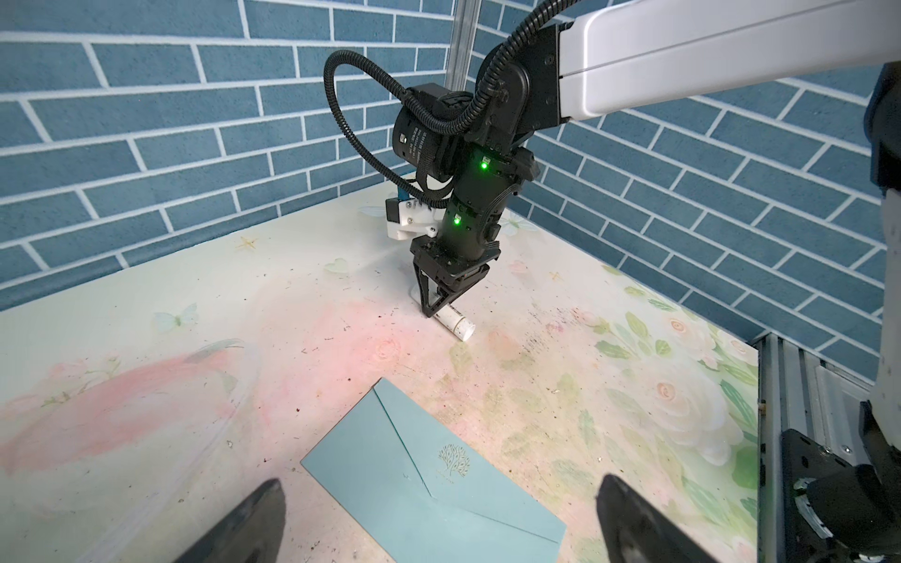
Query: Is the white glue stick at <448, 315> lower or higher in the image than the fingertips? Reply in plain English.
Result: The white glue stick at <448, 315> is higher in the image.
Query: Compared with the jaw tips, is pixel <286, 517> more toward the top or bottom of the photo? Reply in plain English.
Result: Pixel <286, 517> is nearer the bottom of the photo than the jaw tips.
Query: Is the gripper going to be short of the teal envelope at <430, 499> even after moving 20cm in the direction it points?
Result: no
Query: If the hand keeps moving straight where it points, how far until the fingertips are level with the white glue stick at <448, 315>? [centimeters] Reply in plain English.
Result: Along the tool axis, the white glue stick at <448, 315> sits beyond the tool tip by 31.0cm.
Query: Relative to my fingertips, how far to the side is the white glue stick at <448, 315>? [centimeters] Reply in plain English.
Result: The lateral move that lines the hand up with the white glue stick at <448, 315> is 1.8cm right.
